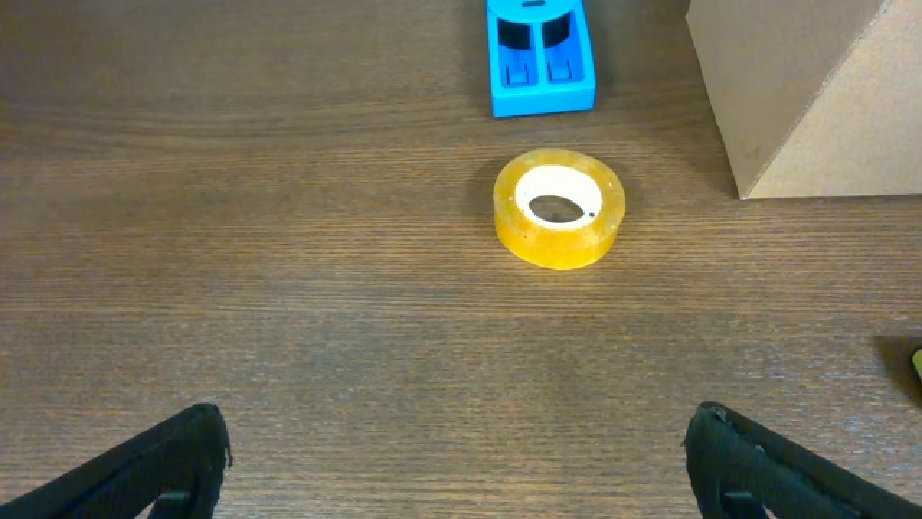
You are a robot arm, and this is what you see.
- In the real world, how wide is the yellow tape roll at (562, 173)? Tell me briefly.
- I'd estimate 2 inches.
